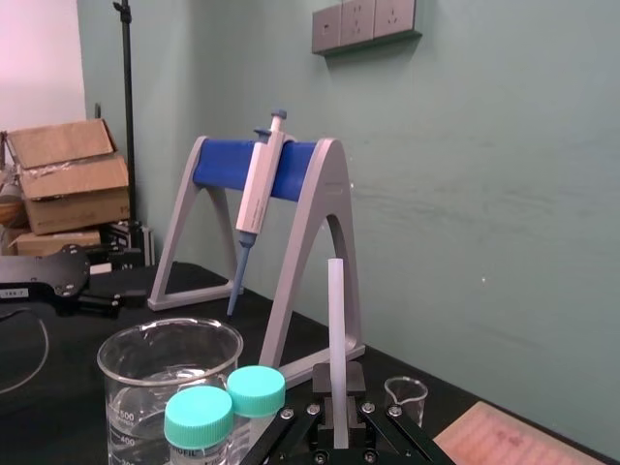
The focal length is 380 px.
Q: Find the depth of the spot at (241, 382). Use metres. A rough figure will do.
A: 0.22
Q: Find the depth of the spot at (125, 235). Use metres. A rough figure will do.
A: 1.61
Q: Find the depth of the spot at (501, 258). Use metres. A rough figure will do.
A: 0.64
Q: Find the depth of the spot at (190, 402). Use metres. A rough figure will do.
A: 0.20
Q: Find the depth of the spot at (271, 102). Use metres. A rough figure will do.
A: 1.01
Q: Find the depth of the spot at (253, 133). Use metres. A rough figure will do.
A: 1.09
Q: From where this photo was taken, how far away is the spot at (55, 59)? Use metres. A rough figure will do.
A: 2.16
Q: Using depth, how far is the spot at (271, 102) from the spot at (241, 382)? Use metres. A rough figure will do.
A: 0.92
